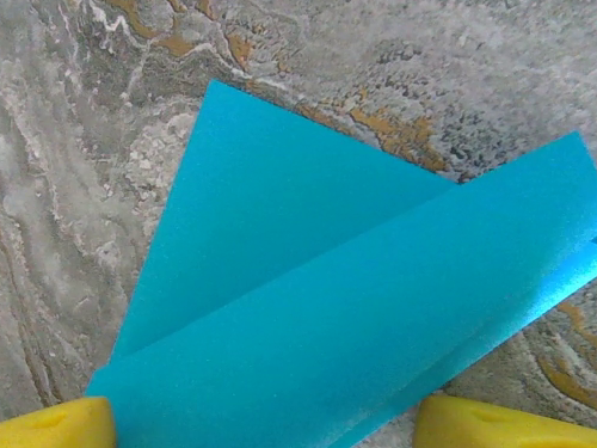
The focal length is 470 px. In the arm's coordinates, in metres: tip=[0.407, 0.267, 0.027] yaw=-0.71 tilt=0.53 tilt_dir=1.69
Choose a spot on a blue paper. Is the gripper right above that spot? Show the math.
Blue paper: at (324, 278)
Going straight down, the gripper lands at: (270, 417)
Offset right in the image: about 0.011 m
Offset up in the image: about 0.030 m
Image right, in the arm's axes = (cos(yaw), sin(yaw)) = (cos(-0.71), sin(-0.71)) = (0.758, -0.652)
Image up, in the arm's axes = (-sin(yaw), cos(yaw)) = (0.652, 0.758)
Move = offset right * image right + offset up * image up = 0.011 * (0.758, -0.652) + 0.030 * (0.652, 0.758) = (0.028, 0.016) m
Goal = tip + move = (0.407, 0.267) + (0.028, 0.016) = (0.435, 0.283) m
Distance to move = sqrt(0.028^2 + 0.016^2) = 0.032 m
Lined up (within 0.02 m)? 0.032 >= 0.02, so no
